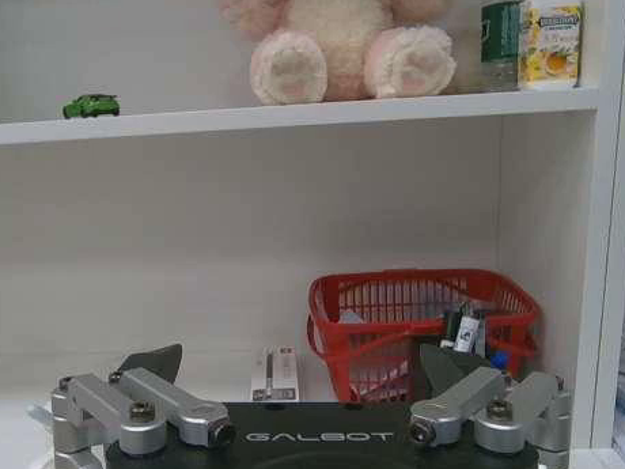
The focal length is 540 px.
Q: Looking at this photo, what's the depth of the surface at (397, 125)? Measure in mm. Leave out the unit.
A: 708
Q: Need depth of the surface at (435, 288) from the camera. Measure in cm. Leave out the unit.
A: 74.7
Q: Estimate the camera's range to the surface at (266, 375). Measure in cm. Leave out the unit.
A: 66.0
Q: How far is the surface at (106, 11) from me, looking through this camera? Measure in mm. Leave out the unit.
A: 672
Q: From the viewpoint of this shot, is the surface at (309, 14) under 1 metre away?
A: Yes
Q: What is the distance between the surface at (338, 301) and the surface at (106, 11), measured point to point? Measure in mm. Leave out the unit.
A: 492
